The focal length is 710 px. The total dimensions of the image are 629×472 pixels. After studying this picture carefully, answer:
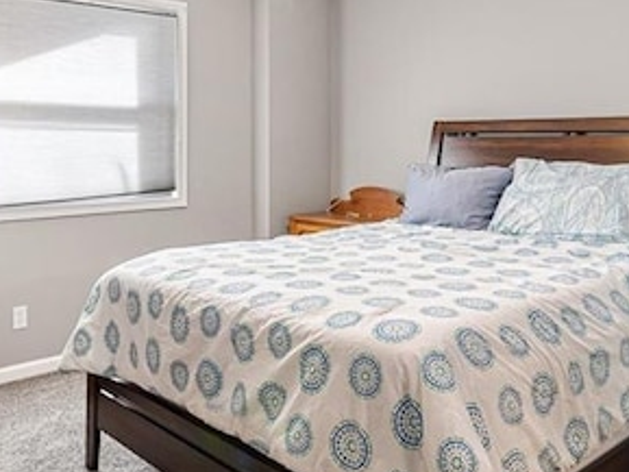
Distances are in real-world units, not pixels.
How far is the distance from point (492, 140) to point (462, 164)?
0.22m

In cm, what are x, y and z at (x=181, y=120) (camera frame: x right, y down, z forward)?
(-84, -73, 437)

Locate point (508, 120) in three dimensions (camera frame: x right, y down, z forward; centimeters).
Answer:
(107, -65, 393)

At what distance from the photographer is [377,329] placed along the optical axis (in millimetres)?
1792

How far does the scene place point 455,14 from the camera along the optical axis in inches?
165

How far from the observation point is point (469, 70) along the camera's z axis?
417 centimetres

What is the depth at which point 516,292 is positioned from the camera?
214 centimetres

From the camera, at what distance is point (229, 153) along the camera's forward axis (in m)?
4.67

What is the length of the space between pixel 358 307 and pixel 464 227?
5.42 ft

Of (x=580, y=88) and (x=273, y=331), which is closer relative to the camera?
(x=273, y=331)

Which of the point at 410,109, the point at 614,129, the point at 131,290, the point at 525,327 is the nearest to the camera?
the point at 525,327

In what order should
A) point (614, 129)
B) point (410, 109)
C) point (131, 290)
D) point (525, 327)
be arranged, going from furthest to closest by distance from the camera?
point (410, 109)
point (614, 129)
point (131, 290)
point (525, 327)

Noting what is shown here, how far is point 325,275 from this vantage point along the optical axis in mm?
2426

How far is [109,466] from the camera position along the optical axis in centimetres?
281

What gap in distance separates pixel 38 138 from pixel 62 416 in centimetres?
150

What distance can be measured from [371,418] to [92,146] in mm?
2924

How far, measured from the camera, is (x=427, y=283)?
2289 millimetres

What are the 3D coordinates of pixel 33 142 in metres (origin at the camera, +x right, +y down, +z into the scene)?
(-1.54, -0.52, 3.79)

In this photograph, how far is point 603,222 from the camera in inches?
119

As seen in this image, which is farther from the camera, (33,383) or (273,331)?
(33,383)

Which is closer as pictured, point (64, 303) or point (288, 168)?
point (64, 303)

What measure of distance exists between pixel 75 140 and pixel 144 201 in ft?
1.86

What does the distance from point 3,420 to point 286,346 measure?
6.52 ft
